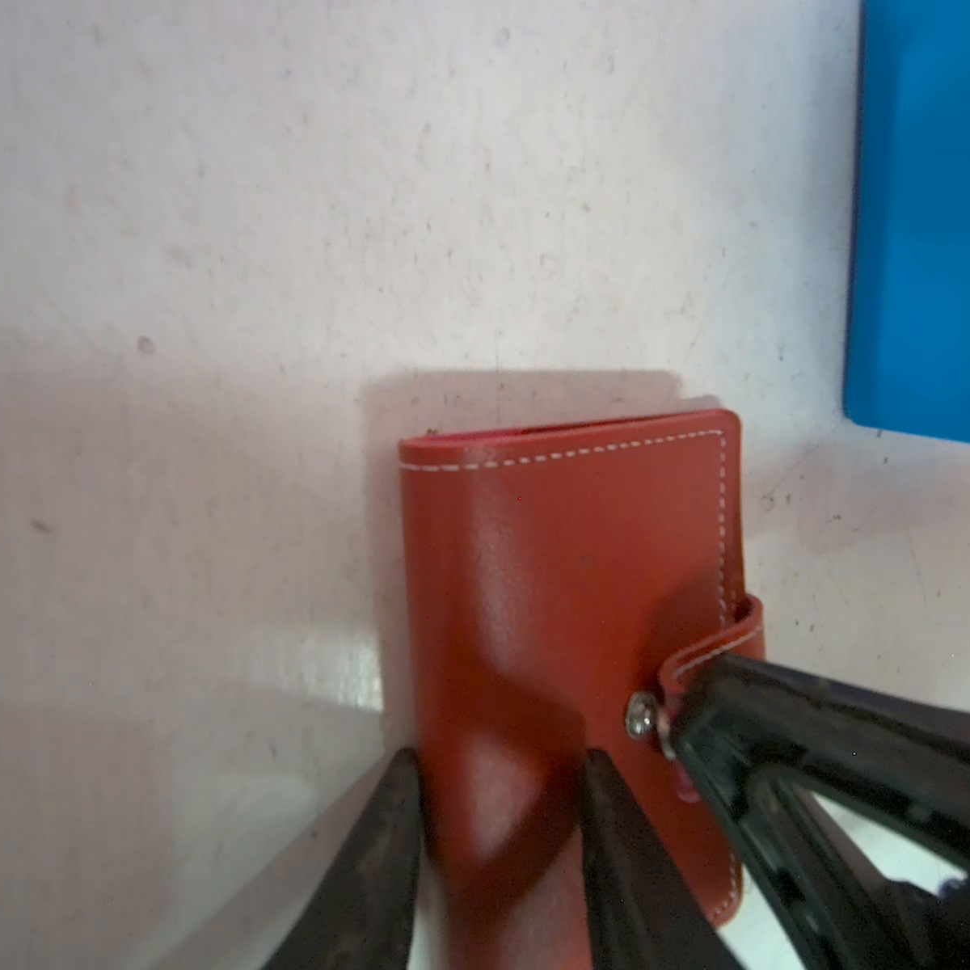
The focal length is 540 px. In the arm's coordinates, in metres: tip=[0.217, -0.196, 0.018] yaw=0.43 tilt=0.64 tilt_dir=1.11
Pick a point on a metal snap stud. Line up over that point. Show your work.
Metal snap stud: at (639, 718)
Where the gripper would land: (496, 790)
Gap right in the picture ~ 0.025 m
Gap up in the picture ~ 0.009 m
Picture right, in the arm's axes = (cos(yaw), sin(yaw)) = (cos(0.43), sin(0.43)) = (0.909, 0.417)
Picture up, in the arm's axes = (-sin(yaw), cos(yaw)) = (-0.417, 0.909)
Move = gap right * picture right + gap up * picture up = 0.025 * (0.909, 0.417) + 0.009 * (-0.417, 0.909) = (0.019, 0.019) m
Target = tip + move = (0.217, -0.196) + (0.019, 0.019) = (0.236, -0.177) m
Length of the move = sqrt(0.019**2 + 0.019**2) = 0.027 m
Lined up already (within 0.02 m)? 0.027 >= 0.02, so no
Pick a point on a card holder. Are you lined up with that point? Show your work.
Card holder: at (558, 571)
Where the gripper would land: (496, 790)
Gap right in the picture ~ 0.006 m
Gap up in the picture ~ 0.037 m
Picture right, in the arm's axes = (cos(yaw), sin(yaw)) = (cos(0.43), sin(0.43)) = (0.909, 0.417)
Picture up, in the arm's axes = (-sin(yaw), cos(yaw)) = (-0.417, 0.909)
Move = gap right * picture right + gap up * picture up = 0.006 * (0.909, 0.417) + 0.037 * (-0.417, 0.909) = (-0.010, 0.036) m
Target = tip + move = (0.217, -0.196) + (-0.010, 0.036) = (0.207, -0.160) m
Length of the move = sqrt((-0.010)**2 + 0.036**2) = 0.037 m
Lined up (within 0.02 m)? 0.037 >= 0.02, so no
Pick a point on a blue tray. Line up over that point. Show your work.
Blue tray: at (937, 211)
Where the gripper would land: (496, 790)
Gap right in the picture ~ 0.110 m
Gap up in the picture ~ 0.105 m
Picture right, in the arm's axes = (cos(yaw), sin(yaw)) = (cos(0.43), sin(0.43)) = (0.909, 0.417)
Picture up, in the arm's axes = (-sin(yaw), cos(yaw)) = (-0.417, 0.909)
Move = gap right * picture right + gap up * picture up = 0.110 * (0.909, 0.417) + 0.105 * (-0.417, 0.909) = (0.056, 0.141) m
Target = tip + move = (0.217, -0.196) + (0.056, 0.141) = (0.273, -0.055) m
Length of the move = sqrt(0.056**2 + 0.141**2) = 0.152 m
Lined up already (within 0.02 m)? 0.152 >= 0.02, so no
